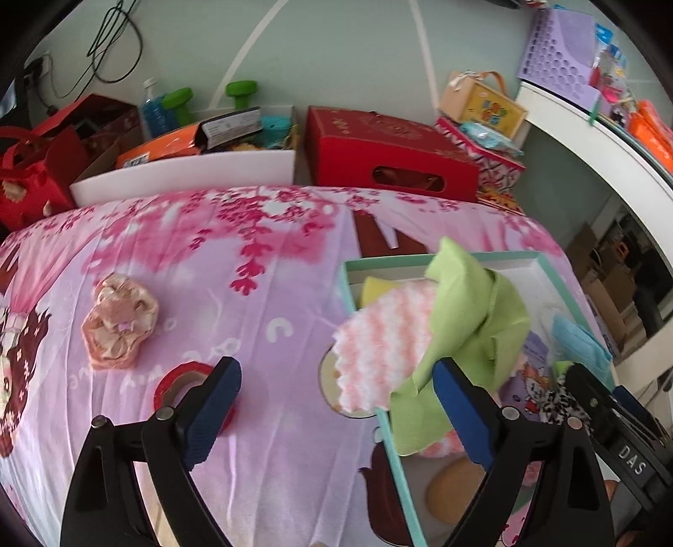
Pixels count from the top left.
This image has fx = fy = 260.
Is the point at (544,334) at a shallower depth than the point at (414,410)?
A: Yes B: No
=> B
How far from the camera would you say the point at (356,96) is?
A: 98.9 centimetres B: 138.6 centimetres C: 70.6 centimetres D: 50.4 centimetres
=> D
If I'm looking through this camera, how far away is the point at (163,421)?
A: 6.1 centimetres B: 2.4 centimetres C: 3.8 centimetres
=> A
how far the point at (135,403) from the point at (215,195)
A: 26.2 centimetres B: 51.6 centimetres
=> A
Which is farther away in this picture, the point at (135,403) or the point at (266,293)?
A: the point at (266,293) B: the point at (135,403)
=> A
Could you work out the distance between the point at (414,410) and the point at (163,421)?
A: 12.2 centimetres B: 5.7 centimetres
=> A
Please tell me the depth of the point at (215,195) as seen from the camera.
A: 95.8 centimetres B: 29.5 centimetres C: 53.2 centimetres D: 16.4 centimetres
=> B
